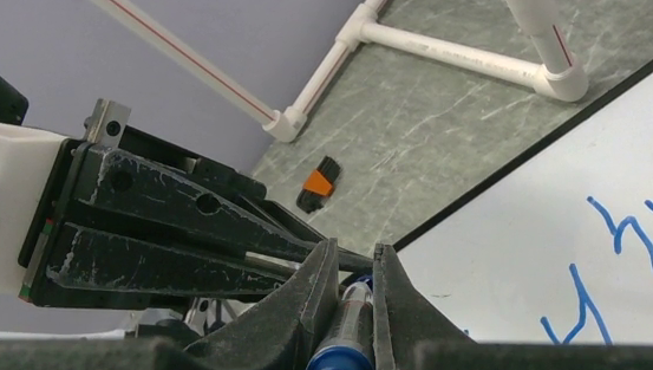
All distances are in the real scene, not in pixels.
A straight line from point (321,274) to point (618,145) would be 22.3 centimetres long.
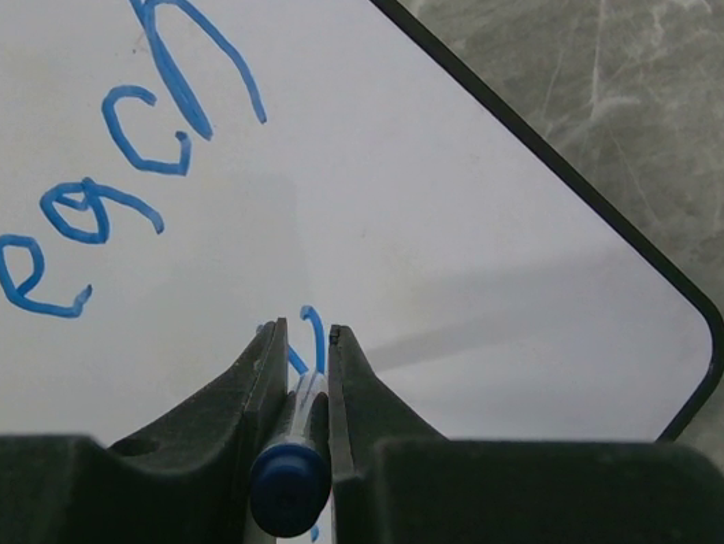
A straight line from point (538,151) to point (14,376) would be 18.4 centimetres long.
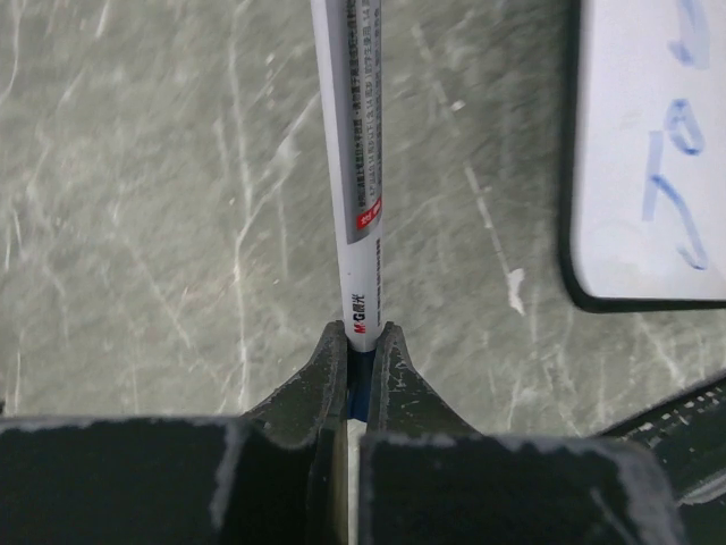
A straight line from point (572,223) to point (38,26) would be 32.7 centimetres long.
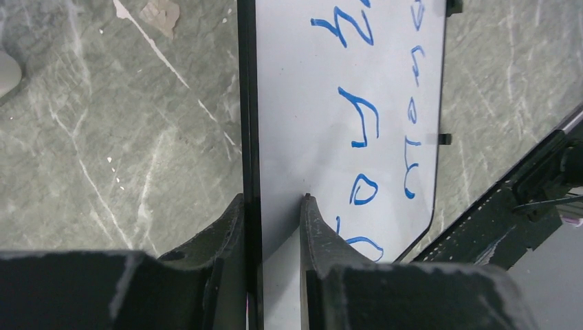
A straight line from point (460,253) to point (543,71) would be 27.3 centimetres long.
